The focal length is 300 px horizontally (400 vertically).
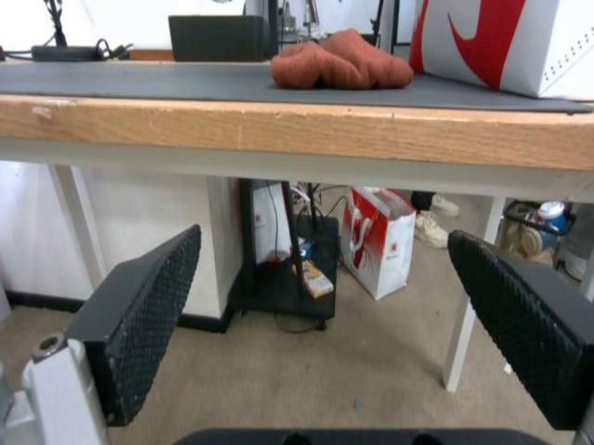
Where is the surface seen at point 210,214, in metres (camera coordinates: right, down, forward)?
(-0.305, -0.031, 1.057)

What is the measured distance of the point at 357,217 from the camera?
4.712ft

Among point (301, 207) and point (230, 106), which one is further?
point (301, 207)

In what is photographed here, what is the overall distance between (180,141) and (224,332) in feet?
3.541

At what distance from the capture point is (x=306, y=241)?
1541 mm

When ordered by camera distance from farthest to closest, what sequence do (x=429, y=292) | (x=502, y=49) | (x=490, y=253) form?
(x=429, y=292) → (x=502, y=49) → (x=490, y=253)

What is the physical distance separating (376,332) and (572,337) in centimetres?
120.2

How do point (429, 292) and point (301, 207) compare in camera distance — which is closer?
point (429, 292)

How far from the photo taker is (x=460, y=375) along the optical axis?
1.050 m

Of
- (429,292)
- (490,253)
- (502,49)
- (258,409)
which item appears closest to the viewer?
(490,253)

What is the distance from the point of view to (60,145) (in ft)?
0.800

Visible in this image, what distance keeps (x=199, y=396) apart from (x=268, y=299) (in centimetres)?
36.9

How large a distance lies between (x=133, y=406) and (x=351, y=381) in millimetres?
1056

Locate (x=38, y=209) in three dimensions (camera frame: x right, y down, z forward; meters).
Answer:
(-0.982, -0.049, 1.131)

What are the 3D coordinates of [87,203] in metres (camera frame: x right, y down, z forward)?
(-0.761, -0.062, 1.083)

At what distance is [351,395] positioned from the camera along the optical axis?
0.998 m

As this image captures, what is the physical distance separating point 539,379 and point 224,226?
113.9cm

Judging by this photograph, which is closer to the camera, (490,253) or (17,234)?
(490,253)

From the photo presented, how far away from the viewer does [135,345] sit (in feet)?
0.240

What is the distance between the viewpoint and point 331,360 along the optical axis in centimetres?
110.4

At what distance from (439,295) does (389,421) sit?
0.600m

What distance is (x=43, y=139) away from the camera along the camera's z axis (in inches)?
9.39

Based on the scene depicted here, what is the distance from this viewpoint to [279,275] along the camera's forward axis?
1345mm
